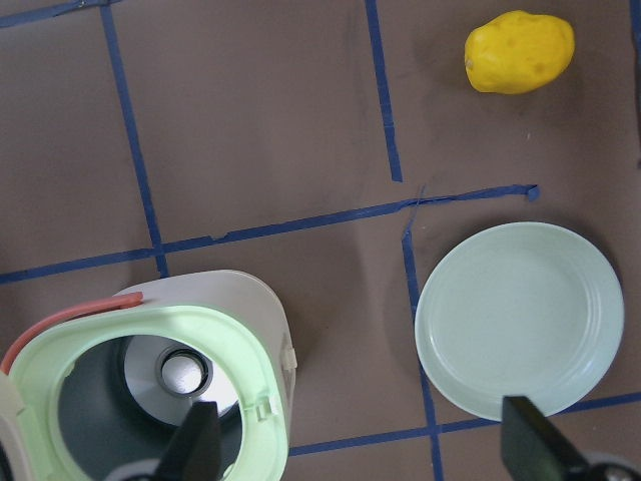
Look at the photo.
point (139, 196) depth (from camera): 45.3 cm.
point (304, 254) distance from point (441, 283): 13.5 cm.
depth of point (304, 254): 45.9 cm.
Euclidean point (3, 49)–point (156, 187): 18.9 cm.
